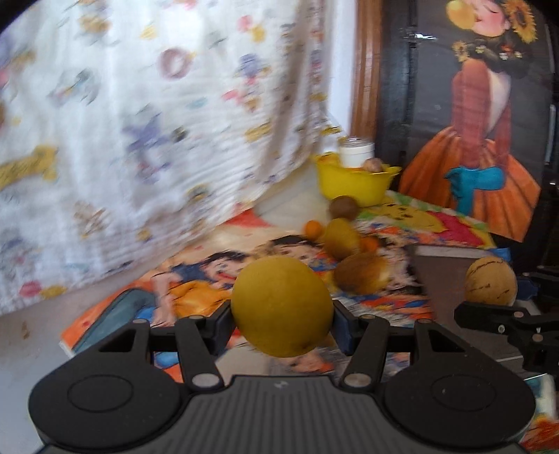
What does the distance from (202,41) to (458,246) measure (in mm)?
516

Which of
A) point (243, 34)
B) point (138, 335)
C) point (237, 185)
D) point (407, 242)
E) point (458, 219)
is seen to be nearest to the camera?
point (138, 335)

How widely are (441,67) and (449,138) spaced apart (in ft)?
0.875

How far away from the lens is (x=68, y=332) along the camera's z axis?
0.608 feet

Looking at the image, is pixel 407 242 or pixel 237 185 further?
pixel 407 242

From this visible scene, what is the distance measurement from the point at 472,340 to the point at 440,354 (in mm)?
255

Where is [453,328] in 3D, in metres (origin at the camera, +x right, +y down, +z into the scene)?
(0.206, 0.104, 0.247)

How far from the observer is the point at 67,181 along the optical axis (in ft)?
0.487

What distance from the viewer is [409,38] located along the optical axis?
0.616 meters

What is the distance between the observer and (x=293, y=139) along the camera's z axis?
0.482 meters

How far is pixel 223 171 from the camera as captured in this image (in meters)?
0.308

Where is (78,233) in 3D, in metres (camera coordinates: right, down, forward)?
(-0.171, -0.007, 0.169)

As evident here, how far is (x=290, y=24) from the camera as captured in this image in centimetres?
30.4

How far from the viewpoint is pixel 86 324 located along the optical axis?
20.0 centimetres

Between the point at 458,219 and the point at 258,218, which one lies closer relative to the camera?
the point at 258,218

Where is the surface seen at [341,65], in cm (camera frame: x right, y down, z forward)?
(17.5, -50.7, 60.3)

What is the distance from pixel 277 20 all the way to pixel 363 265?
371 mm

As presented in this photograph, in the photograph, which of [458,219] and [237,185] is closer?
[237,185]

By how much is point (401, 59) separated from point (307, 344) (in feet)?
3.209

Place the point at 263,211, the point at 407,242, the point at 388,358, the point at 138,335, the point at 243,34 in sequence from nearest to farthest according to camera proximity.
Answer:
the point at 138,335 → the point at 388,358 → the point at 243,34 → the point at 407,242 → the point at 263,211

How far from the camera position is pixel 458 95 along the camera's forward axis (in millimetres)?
633

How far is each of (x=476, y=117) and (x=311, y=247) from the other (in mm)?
811

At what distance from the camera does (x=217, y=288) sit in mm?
295
